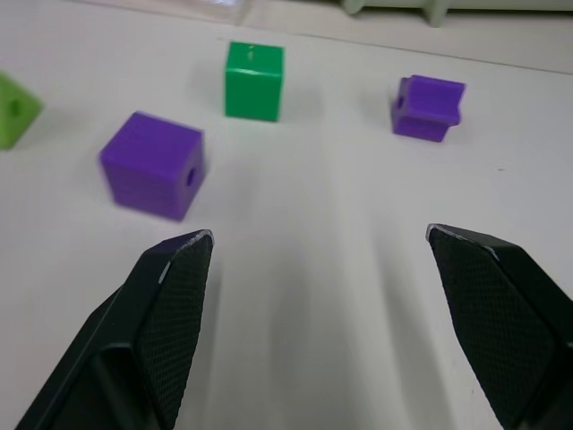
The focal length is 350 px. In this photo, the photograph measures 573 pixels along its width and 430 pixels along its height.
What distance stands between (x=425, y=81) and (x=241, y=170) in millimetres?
117

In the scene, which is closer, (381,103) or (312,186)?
(312,186)

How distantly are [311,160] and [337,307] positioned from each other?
83mm

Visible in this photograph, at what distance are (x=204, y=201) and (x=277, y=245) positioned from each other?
4.0 centimetres

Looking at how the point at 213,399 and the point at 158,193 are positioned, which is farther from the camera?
the point at 158,193

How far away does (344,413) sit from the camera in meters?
0.111

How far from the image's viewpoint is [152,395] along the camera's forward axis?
61 mm

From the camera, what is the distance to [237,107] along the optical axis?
19.5 cm

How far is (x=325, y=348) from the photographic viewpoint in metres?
0.124

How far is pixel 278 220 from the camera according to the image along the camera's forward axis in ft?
0.518

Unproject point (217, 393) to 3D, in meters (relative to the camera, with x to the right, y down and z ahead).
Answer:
(-0.021, 0.056, 0.107)

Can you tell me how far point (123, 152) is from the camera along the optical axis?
0.435 ft

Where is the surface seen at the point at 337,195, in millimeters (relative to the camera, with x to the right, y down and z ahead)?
(25, -8, 173)

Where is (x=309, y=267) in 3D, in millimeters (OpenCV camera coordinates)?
(9, 23, 145)

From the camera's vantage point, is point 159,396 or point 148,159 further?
point 148,159

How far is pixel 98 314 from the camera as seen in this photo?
6.2cm

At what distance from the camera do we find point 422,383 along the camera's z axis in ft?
0.397

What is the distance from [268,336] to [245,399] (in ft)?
0.072

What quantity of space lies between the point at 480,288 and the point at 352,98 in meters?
0.180

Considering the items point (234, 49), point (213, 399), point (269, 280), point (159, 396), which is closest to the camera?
point (159, 396)

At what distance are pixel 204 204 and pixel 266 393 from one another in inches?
3.27

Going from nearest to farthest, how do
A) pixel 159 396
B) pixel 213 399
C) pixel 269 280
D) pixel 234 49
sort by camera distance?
pixel 159 396 → pixel 213 399 → pixel 269 280 → pixel 234 49

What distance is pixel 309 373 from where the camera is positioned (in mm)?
118
